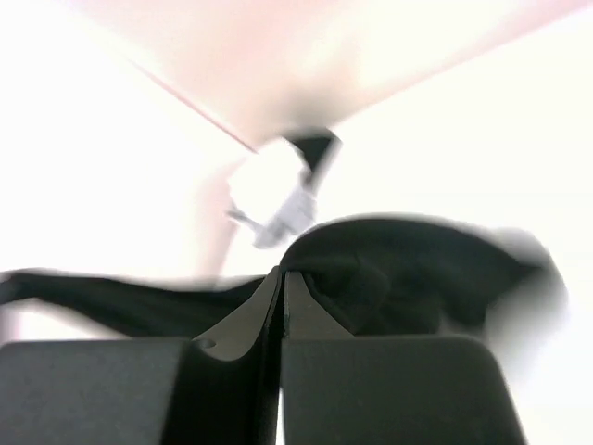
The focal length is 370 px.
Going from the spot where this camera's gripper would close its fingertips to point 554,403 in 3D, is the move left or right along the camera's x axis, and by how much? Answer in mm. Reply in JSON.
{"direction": "right", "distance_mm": 225}

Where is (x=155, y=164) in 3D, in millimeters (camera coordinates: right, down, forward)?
(-337, -144, 855)

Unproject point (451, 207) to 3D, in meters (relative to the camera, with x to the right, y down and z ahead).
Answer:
(0.204, -0.025, 0.481)

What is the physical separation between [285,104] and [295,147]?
0.325 feet

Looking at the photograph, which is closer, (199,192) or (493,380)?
(493,380)

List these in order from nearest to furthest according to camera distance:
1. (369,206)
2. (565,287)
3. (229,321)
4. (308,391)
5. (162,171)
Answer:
(308,391) → (229,321) → (565,287) → (369,206) → (162,171)

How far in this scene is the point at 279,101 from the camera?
799 mm

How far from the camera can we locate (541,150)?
42.4 centimetres

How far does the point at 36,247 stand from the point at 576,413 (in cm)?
83.6

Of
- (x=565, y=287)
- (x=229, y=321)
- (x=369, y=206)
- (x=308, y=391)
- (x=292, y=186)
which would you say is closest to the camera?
(x=308, y=391)

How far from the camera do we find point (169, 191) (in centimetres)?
87.0

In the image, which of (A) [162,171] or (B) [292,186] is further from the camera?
(A) [162,171]

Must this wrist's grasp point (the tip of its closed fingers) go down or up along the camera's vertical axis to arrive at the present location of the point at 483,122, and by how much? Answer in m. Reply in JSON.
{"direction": "up", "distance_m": 0.164}

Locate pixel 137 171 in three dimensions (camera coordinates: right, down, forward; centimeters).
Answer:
(-36.6, -12.3, 82.8)

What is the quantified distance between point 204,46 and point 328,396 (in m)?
0.80

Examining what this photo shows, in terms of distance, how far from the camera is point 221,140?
0.98m

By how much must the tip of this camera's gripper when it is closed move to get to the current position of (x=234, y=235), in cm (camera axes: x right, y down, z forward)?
(-16.3, 0.8, 81.9)

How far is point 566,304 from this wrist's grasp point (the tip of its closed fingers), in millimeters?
319

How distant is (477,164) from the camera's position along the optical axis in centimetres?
48.3

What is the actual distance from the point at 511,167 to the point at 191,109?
75.7 cm

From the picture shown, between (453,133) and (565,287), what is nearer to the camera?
(565,287)

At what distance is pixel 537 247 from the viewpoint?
14.84 inches

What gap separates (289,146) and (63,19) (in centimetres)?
54.7

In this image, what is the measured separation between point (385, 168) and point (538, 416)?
1.341 feet

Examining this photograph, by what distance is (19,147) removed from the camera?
689 millimetres

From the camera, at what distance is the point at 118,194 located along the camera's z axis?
0.80 meters

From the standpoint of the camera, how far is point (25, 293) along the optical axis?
27.0 centimetres
